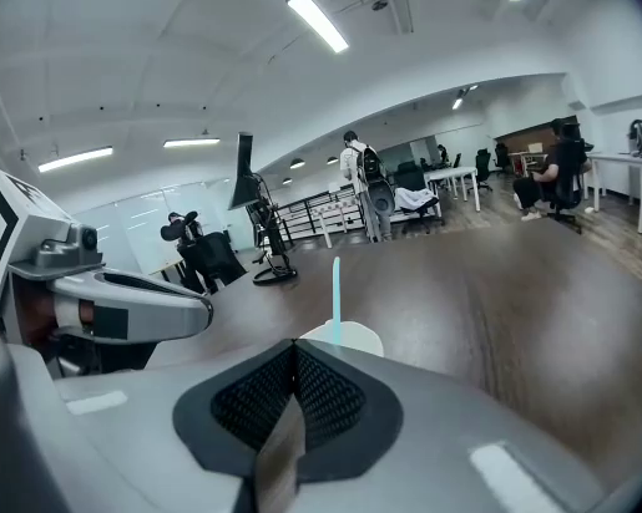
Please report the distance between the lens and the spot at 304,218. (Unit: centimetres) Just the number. 435
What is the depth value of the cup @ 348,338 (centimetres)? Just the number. 20
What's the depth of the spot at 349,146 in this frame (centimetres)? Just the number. 225
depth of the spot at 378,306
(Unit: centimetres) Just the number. 36
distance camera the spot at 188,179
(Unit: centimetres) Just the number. 374
